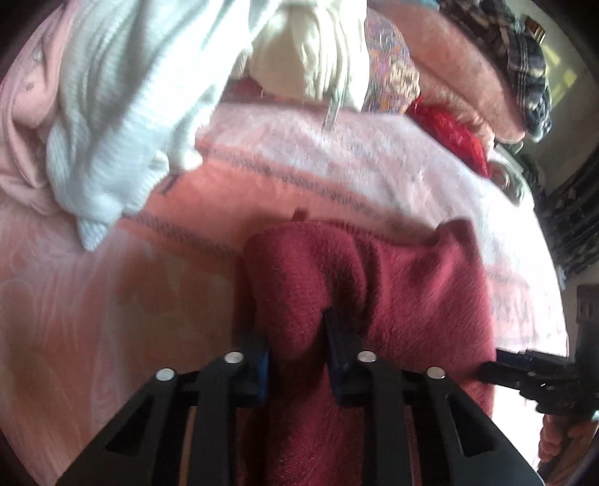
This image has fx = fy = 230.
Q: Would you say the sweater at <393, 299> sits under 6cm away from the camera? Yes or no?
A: No.
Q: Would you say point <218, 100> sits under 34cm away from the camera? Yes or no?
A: Yes.
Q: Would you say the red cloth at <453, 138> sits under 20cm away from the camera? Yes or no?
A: No.
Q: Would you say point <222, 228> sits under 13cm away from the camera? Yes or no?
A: No.
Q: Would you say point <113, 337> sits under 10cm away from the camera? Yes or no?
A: No.
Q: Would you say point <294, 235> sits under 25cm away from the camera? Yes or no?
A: Yes.
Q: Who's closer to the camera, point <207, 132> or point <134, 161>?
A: That would be point <134, 161>.
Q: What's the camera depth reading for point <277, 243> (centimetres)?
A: I'd say 12.3cm.
